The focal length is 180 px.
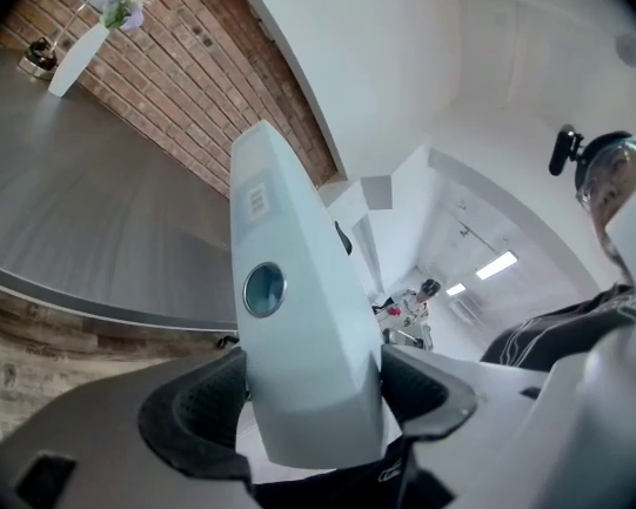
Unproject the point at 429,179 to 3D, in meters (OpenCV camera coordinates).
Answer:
(1.498, -1.025, 2.074)

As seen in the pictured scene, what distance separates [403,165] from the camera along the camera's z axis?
1142 mm

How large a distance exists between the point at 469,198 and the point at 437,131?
1696 mm

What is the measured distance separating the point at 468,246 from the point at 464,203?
112.9 centimetres

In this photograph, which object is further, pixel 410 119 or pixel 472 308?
pixel 472 308

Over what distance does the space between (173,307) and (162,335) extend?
947 mm

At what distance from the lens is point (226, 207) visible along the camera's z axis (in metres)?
0.846

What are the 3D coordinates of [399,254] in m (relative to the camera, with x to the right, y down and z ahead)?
(1.628, -0.007, 3.385)

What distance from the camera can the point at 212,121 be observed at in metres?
0.639

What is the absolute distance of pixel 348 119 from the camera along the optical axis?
894 mm

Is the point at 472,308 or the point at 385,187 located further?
the point at 472,308

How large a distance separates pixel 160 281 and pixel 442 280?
654.6cm

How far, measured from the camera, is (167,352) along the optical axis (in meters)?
0.705

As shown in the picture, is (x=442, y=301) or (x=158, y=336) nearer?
(x=158, y=336)

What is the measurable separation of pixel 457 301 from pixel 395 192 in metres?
5.855

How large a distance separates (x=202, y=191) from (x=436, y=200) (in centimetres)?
347.3

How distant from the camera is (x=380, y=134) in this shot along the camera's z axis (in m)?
1.104

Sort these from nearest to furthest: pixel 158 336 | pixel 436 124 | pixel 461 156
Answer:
1. pixel 158 336
2. pixel 461 156
3. pixel 436 124

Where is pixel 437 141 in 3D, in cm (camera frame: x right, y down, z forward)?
(101.6, -97.1, 120.7)

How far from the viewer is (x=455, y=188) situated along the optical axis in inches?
94.20

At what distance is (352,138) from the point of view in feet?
3.287

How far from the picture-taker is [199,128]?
0.624 meters

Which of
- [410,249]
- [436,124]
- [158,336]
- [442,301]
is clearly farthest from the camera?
[442,301]
